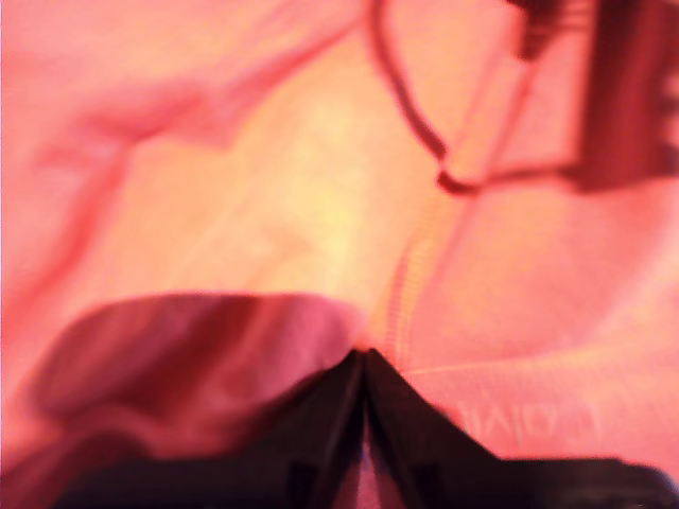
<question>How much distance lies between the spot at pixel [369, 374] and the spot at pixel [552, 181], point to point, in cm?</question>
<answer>9.2cm</answer>
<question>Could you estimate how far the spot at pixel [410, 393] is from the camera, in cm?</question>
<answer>10.2cm</answer>
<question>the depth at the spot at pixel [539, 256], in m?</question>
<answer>0.154m</answer>
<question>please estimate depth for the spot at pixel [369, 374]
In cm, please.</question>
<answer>11.4cm</answer>
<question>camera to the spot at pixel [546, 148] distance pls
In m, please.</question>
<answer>0.157m</answer>
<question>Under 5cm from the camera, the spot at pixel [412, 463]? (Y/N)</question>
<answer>N</answer>
